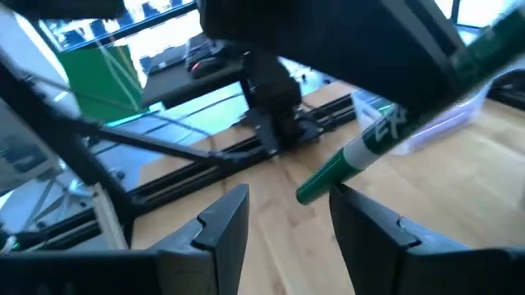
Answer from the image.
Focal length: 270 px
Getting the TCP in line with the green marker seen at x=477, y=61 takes 42 millimeters right and 53 millimeters up.
